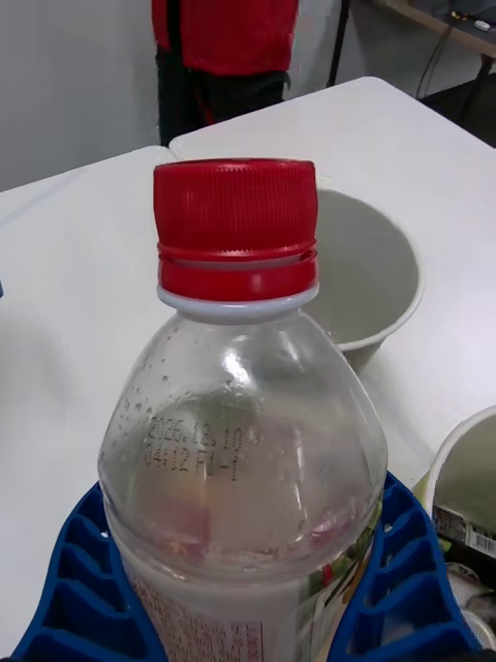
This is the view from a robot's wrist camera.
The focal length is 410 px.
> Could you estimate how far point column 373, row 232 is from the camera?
42.4 centimeters
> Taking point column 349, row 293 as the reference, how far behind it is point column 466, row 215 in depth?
24.3 centimeters
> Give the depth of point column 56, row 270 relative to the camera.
65.4 centimeters
